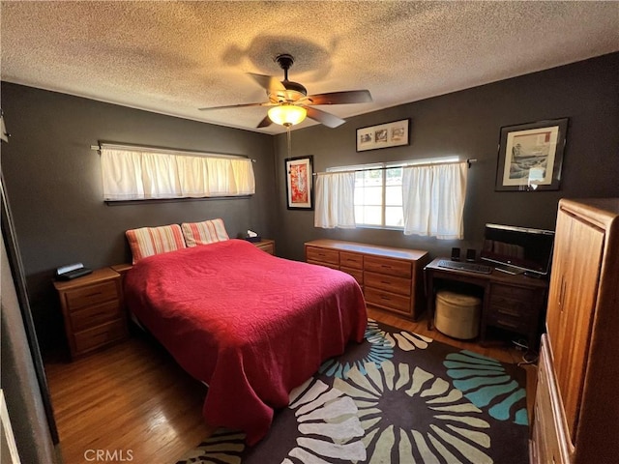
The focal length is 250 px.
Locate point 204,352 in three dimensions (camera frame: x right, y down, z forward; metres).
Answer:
(-0.67, 0.77, 1.59)

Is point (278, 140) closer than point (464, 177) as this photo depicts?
No

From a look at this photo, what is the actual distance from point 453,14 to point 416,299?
2.46 m

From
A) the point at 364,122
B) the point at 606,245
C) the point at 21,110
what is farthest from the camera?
the point at 364,122

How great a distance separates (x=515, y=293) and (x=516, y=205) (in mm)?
868

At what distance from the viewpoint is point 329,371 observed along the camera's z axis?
207 cm

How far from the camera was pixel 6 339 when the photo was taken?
60 cm

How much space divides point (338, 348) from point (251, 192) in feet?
8.93

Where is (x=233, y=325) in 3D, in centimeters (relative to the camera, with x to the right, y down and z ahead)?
(-49, 60, 160)

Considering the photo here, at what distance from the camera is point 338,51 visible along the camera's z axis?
180 centimetres

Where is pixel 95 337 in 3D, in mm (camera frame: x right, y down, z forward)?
(-2022, 1000, 2355)

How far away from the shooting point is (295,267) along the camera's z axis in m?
2.65

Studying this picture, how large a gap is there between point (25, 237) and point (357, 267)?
332cm

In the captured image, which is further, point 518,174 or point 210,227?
point 210,227

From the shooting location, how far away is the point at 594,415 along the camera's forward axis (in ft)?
1.95

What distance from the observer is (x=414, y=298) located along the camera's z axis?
2.77m

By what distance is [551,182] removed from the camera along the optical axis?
2215 mm

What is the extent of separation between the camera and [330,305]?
211 cm

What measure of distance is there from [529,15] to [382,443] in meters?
2.65

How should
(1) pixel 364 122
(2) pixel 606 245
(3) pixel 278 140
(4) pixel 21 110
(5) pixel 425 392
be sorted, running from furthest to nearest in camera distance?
(3) pixel 278 140
(1) pixel 364 122
(4) pixel 21 110
(5) pixel 425 392
(2) pixel 606 245

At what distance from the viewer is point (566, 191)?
218 centimetres

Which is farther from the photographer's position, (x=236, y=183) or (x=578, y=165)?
(x=236, y=183)

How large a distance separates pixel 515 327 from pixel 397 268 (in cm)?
111
